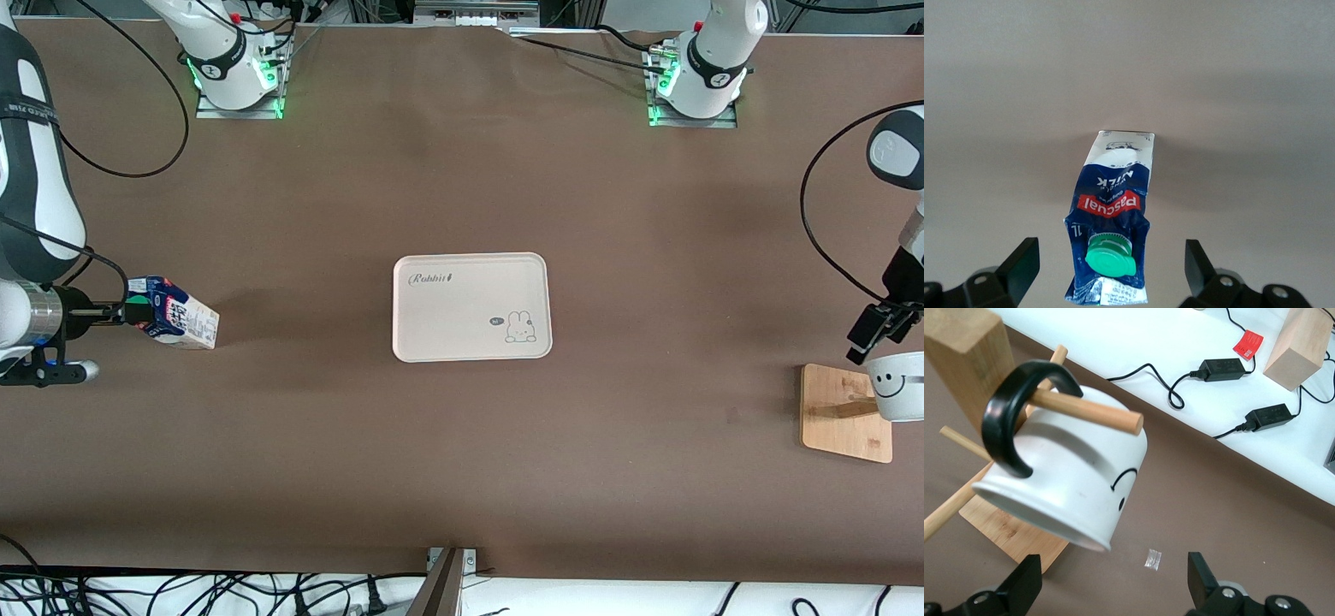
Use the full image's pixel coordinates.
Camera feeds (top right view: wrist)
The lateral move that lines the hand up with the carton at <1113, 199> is 0.1 inches left.
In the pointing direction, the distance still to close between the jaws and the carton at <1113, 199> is 1.3 inches.
